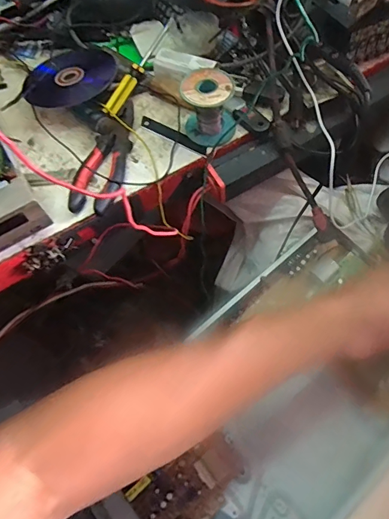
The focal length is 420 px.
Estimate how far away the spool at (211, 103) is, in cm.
49.5
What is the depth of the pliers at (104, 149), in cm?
48.4
